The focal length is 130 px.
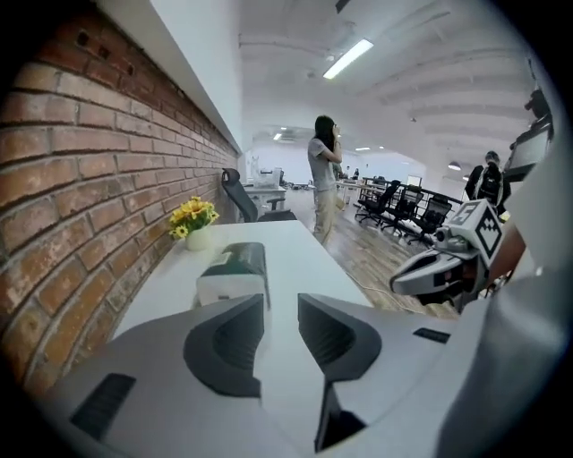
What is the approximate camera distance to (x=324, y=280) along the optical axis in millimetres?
343

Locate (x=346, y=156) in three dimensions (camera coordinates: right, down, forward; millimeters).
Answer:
(2199, -2602, 4175)

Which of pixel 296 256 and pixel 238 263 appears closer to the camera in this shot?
pixel 238 263

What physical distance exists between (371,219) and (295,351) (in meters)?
3.647

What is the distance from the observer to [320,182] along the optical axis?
115.1 cm

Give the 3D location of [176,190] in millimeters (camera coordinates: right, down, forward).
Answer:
(-491, -181, 508)

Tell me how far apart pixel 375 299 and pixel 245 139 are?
11.740 ft

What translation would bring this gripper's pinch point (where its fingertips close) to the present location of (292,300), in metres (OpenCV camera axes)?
(0.010, 0.107, 0.175)

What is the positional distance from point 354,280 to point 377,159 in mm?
4477

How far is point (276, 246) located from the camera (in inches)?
19.55

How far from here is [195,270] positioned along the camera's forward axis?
354 mm

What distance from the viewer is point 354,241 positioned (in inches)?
81.36

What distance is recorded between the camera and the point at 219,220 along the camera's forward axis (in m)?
1.229

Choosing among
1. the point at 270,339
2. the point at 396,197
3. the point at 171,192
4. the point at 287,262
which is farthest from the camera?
the point at 396,197

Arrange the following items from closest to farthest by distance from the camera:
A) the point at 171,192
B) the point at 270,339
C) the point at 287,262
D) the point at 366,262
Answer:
the point at 270,339 → the point at 287,262 → the point at 171,192 → the point at 366,262

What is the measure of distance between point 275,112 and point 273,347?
371.2cm

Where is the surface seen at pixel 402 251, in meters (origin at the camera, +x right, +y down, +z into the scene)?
(1.898, 0.358, 1.758)

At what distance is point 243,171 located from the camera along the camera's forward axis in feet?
9.421

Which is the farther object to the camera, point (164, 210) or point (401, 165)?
point (401, 165)

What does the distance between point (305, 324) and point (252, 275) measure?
0.080 m

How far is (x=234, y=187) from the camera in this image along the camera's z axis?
1317 millimetres

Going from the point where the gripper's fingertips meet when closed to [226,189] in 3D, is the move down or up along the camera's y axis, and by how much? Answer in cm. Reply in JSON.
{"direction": "up", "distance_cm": 41.7}

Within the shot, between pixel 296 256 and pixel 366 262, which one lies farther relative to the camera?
pixel 366 262

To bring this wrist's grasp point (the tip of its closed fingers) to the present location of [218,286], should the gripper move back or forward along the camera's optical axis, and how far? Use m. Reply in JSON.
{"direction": "forward", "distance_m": 0.031}

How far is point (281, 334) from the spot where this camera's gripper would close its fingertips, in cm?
17.2

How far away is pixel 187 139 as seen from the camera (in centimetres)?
56.0

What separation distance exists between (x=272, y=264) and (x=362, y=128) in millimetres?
4426
